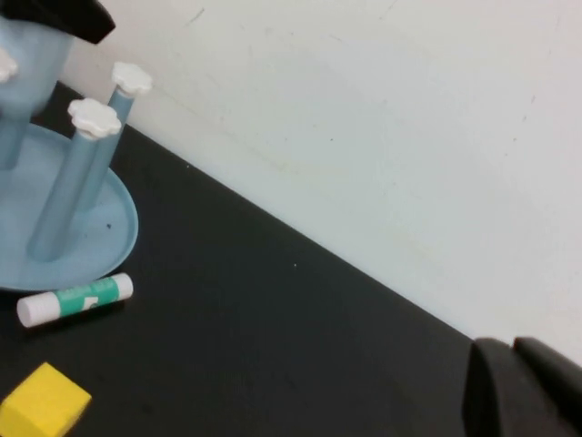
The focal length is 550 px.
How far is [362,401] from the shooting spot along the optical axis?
16.91 inches

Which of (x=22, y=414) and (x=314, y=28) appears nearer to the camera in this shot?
(x=22, y=414)

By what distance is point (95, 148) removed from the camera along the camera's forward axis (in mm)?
315

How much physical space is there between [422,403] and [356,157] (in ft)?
0.71

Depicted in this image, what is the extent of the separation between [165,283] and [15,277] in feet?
0.33

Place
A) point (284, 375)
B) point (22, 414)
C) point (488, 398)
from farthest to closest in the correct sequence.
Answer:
1. point (284, 375)
2. point (22, 414)
3. point (488, 398)

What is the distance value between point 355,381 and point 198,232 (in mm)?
173

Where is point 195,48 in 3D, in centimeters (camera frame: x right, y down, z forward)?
(-7.2, -14.4, 45.1)

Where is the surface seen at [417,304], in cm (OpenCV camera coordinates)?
(13.6, 8.1, 55.9)

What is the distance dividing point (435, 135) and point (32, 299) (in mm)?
329

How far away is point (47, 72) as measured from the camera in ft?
1.09

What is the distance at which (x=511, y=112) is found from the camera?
1.455 feet

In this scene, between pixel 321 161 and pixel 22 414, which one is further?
pixel 321 161

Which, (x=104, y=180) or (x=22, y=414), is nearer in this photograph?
(x=22, y=414)

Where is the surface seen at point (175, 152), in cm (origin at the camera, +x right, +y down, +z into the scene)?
(-9.9, -6.6, 50.3)

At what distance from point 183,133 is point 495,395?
43.5cm

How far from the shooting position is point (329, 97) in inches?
18.07

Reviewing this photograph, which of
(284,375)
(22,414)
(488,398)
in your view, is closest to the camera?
(488,398)

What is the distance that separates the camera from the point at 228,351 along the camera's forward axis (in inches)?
15.25

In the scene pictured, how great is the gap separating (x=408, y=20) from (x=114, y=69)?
0.732 feet

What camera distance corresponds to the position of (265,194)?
0.52m

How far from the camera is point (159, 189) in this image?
0.46 m

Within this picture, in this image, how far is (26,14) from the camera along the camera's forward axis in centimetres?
29.0
